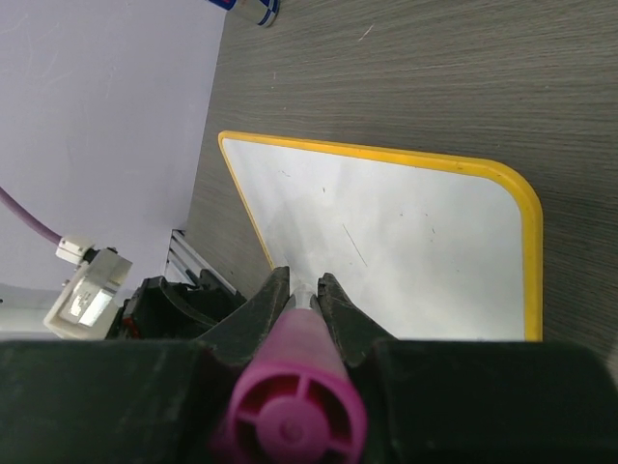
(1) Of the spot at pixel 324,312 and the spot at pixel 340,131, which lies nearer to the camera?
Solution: The spot at pixel 324,312
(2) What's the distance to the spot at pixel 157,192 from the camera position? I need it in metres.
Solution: 0.791 meters
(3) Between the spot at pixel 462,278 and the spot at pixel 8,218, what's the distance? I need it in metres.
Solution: 0.779 meters
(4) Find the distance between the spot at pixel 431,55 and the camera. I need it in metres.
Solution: 0.341 meters
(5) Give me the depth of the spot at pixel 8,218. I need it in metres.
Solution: 0.660 meters
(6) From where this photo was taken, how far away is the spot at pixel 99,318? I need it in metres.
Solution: 0.254 meters
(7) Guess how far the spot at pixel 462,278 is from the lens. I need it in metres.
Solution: 0.167 meters
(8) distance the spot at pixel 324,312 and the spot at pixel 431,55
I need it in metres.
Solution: 0.321 meters
